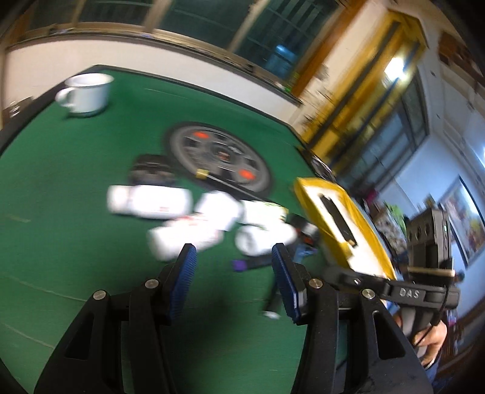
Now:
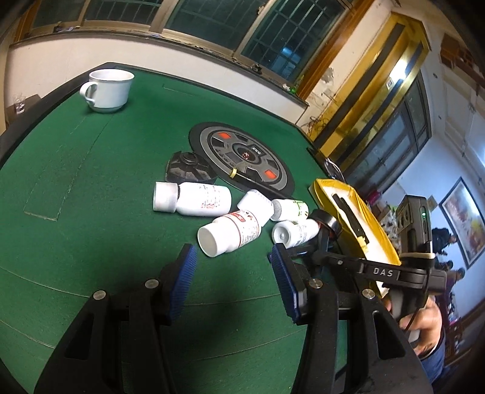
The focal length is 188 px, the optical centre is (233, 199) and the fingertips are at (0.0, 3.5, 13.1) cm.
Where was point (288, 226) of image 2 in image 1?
[253, 232]
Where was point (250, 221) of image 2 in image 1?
[205, 225]
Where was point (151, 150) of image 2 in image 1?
[121, 153]
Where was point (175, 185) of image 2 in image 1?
[132, 188]
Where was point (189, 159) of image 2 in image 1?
[152, 161]
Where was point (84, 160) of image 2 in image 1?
[59, 165]
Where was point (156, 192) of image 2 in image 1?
[111, 195]
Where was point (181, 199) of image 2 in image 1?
[135, 202]
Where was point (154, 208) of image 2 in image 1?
[111, 211]
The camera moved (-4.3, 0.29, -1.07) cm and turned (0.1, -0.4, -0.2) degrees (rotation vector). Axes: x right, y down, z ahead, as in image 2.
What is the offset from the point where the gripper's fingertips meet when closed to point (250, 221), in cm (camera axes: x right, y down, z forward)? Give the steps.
In image 1: (205, 225)
Lens distortion: small
Without the rotation = (205, 225) rotated by (-0.1, 0.4, 0.2) degrees = (206, 225)
Disparity in x = 206 - 250 = -44 px
Pixels from centre = 206 - 233 = -27 px
Depth = (focal length · move right - pixels from centre · move ahead) / disparity = (188 · (-4.3) - (-27) · (-1.07)) / (-44) = (-808.4 - 28.89) / (-44) = -837.29 / (-44) = 19.0 cm
Right of the camera = (x - centre x) · depth / focal length = (250 - 233) · 19.0 / 188 = 1.7 cm
Down from the camera = (y - centre y) · depth / focal length = (221 - 199) · 19.0 / 188 = 2.2 cm
Offset = (right, down, depth) - fingertips = (1.7, 2.2, 19.0) - (0.0, 3.5, 13.1) = (1.7, -1.3, 5.9) cm
Between the fingers? no
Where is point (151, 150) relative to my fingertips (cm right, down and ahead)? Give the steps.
In image 1: (121, 153)
Lens distortion: too large to triangulate
Depth ≈ 24.0 cm
Right of the camera ≈ -11.5 cm
Down from the camera ≈ -6.9 cm
Offset = (right, down, depth) - fingertips = (-11.5, -6.9, 24.0) - (0.0, 3.5, 13.1) = (-11.5, -10.4, 10.9) cm
Between the fingers? no
